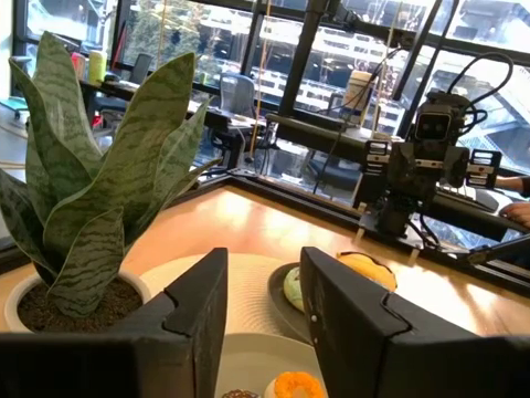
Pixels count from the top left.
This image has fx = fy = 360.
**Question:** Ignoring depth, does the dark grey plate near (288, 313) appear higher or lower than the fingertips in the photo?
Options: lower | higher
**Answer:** lower

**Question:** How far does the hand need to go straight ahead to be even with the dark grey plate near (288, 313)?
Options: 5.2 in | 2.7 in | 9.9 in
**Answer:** 9.9 in

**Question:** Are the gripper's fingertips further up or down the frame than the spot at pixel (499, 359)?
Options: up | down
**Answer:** up

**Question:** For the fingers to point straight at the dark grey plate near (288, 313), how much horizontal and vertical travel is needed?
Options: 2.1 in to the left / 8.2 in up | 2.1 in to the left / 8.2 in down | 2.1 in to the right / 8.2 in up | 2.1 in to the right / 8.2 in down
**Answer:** 2.1 in to the right / 8.2 in down

